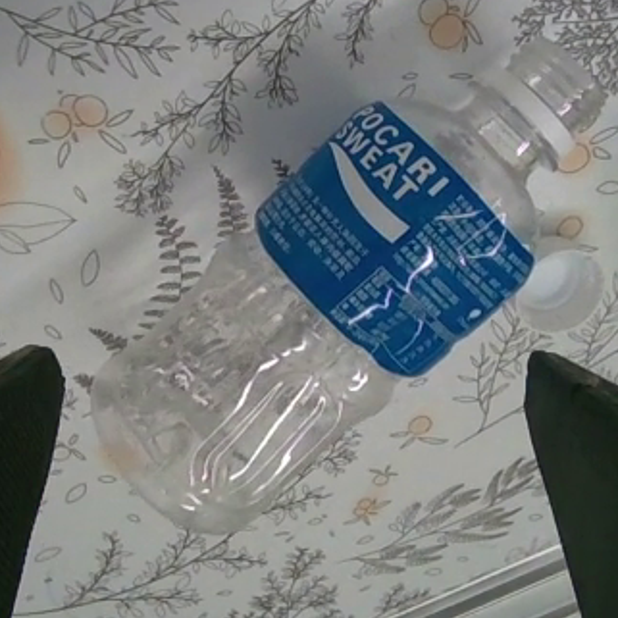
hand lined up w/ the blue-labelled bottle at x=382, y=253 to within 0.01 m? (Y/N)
N.
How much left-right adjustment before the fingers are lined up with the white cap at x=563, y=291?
Close to 0.091 m right.
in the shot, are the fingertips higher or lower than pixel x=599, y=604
In the shot, the fingertips appear higher than pixel x=599, y=604.
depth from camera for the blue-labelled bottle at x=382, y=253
About 0.179 m.
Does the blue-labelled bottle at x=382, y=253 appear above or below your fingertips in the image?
In the image, the blue-labelled bottle at x=382, y=253 is above the fingertips.
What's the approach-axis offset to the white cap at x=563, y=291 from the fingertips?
About 0.075 m along the axis.
